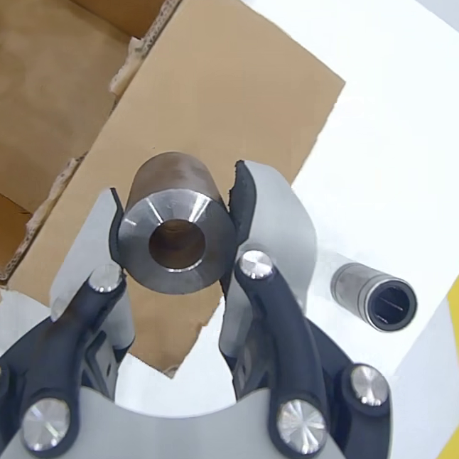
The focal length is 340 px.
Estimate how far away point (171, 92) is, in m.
0.209
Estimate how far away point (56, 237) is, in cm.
20.9
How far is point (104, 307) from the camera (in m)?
0.084
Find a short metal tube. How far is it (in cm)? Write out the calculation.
Location: (372, 295)
Edge pixels: (333, 276), (413, 316)
Size in pixels = sqrt((413 - 333)**2 + (316 - 276)**2) = 89 px
Real size ~ 8.2 cm
Depth = focal length * real size / size in pixels = 340 * 8.2 / 89 = 31.3 cm
